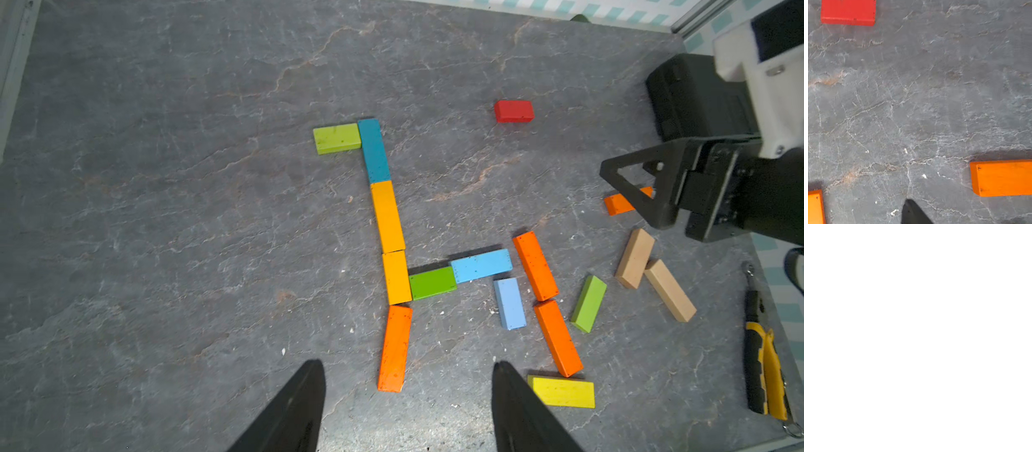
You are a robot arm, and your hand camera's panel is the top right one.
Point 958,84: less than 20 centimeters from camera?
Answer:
Nope
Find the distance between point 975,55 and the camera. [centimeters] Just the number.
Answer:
28.7
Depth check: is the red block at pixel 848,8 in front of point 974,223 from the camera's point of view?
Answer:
Yep
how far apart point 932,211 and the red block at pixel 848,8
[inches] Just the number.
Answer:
8.7
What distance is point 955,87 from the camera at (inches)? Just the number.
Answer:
11.0
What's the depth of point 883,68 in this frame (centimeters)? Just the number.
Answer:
25.5
